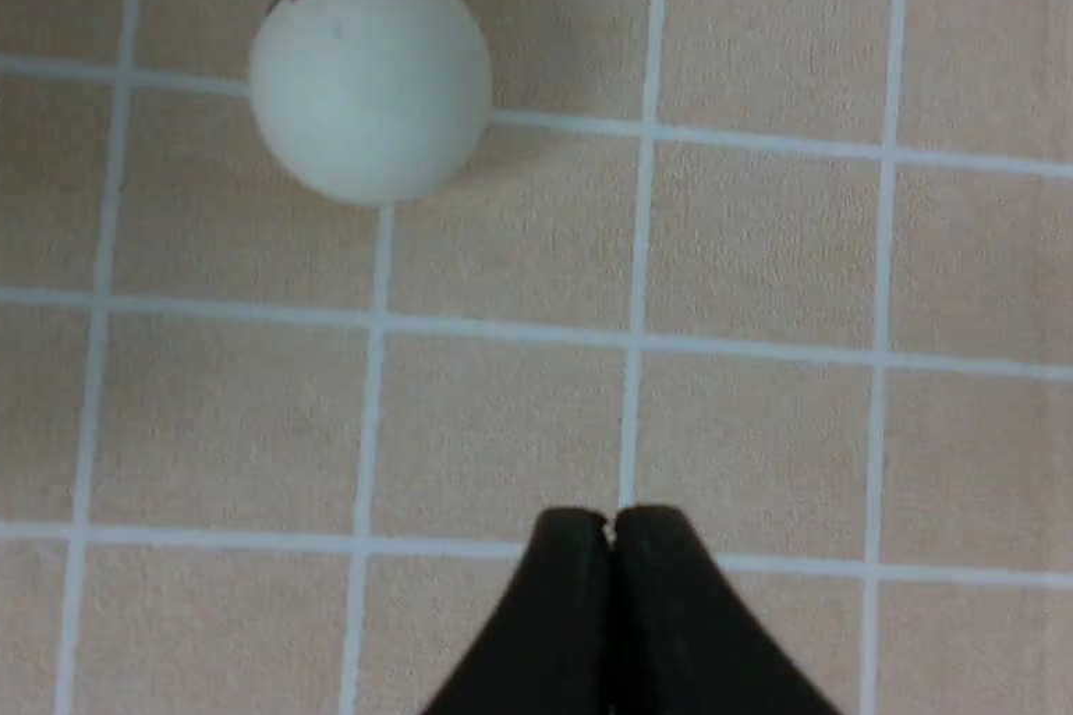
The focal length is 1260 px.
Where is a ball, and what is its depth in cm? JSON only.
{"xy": [368, 57], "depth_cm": 19.3}
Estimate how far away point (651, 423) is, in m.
0.233
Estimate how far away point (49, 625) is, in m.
0.215
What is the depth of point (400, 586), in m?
0.224
